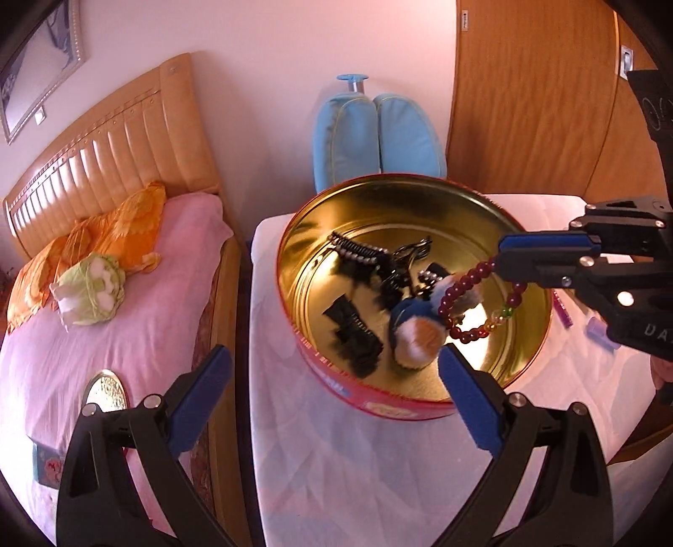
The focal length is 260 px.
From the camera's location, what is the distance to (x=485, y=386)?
0.073 meters

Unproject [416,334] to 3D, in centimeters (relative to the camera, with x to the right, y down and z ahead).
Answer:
(5.8, 4.1, 17.5)

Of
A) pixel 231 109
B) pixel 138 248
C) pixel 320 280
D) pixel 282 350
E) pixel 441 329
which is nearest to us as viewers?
pixel 441 329

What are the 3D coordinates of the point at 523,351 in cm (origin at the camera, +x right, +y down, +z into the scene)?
(17.9, 7.2, 19.0)

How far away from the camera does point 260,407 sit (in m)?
0.213

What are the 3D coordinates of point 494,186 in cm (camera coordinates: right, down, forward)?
(61.5, -34.5, 81.6)

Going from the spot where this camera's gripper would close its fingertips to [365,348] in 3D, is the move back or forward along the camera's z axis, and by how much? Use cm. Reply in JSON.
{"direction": "forward", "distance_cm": 8.2}

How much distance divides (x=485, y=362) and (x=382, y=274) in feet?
0.480

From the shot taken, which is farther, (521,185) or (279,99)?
(279,99)

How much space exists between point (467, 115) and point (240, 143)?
37.79 inches

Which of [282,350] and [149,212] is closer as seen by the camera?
[282,350]

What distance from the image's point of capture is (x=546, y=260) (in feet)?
0.287

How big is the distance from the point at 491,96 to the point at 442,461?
1.064 meters

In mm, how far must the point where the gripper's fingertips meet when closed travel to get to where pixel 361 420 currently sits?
118

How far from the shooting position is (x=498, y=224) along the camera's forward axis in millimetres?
258

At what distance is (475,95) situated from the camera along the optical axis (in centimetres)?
72.8

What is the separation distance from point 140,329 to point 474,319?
710 millimetres

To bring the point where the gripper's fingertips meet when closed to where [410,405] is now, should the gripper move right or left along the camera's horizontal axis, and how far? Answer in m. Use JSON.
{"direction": "right", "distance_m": 0.047}

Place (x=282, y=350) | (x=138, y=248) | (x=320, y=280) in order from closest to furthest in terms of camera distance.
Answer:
1. (x=282, y=350)
2. (x=320, y=280)
3. (x=138, y=248)

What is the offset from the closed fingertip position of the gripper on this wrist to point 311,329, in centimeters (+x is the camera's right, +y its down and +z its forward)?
(-2.3, 2.0, 13.3)

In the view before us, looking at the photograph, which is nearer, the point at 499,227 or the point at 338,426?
the point at 338,426

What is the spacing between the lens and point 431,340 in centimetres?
17.0

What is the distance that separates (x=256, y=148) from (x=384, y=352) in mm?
1010

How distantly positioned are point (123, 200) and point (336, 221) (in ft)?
3.617

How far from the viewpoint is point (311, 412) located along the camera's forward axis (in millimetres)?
208

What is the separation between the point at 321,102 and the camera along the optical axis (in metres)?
0.854

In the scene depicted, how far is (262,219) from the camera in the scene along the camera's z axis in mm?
1233
